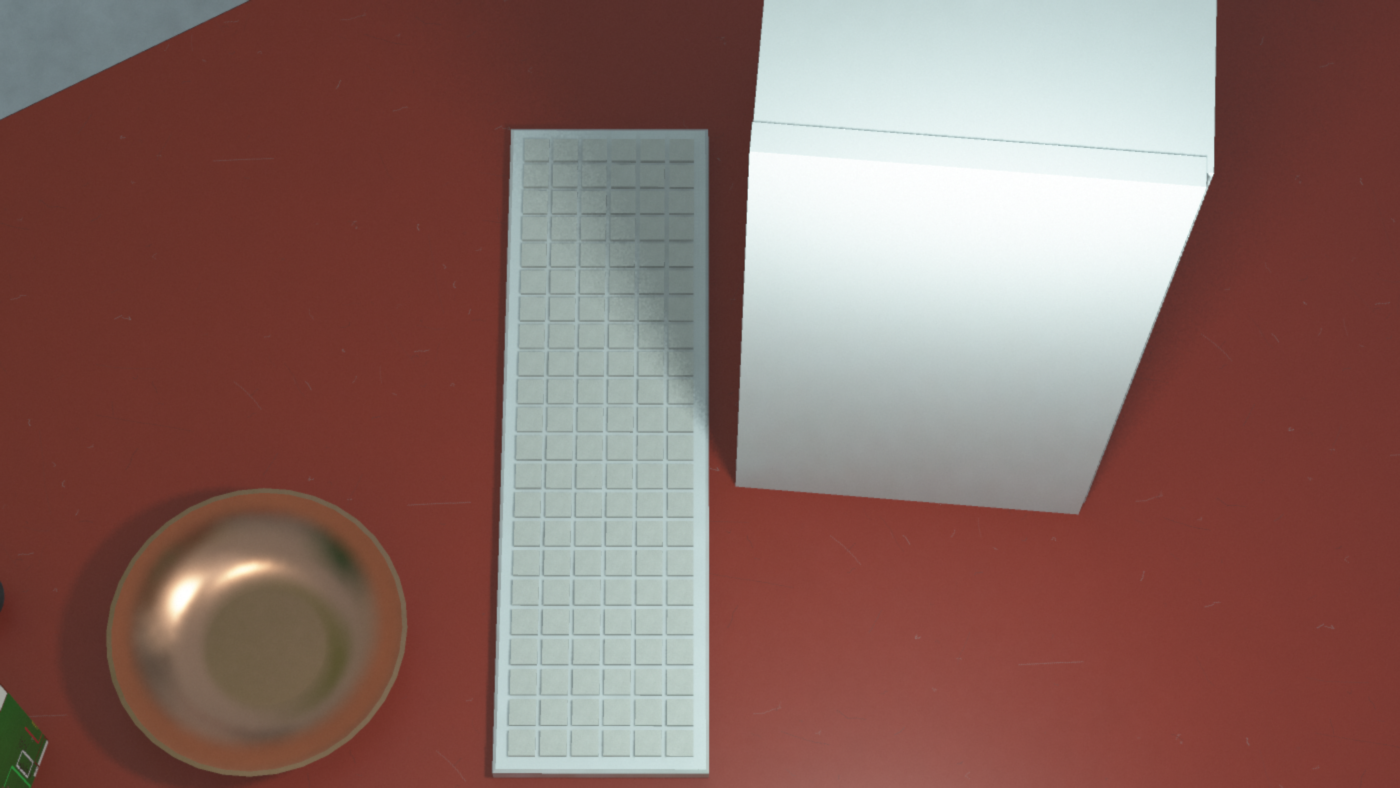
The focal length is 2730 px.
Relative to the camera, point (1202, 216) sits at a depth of 1.8 m.
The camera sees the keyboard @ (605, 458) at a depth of 1.7 m.
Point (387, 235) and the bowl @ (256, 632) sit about 0.3 m from each other.
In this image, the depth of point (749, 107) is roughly 1.8 m.
